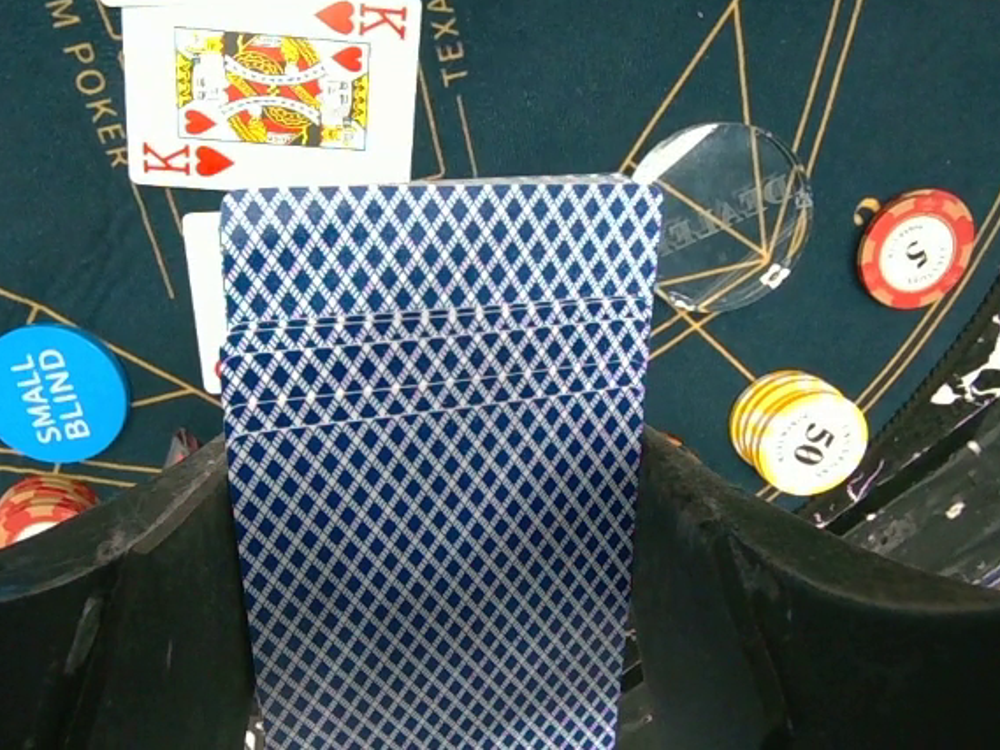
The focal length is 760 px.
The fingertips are 0.116 meters off the tabletop.
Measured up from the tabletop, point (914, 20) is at 0.000 meters.
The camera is 0.251 meters above the tabletop.
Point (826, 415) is 0.020 meters above the tabletop.
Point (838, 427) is 0.020 meters above the tabletop.
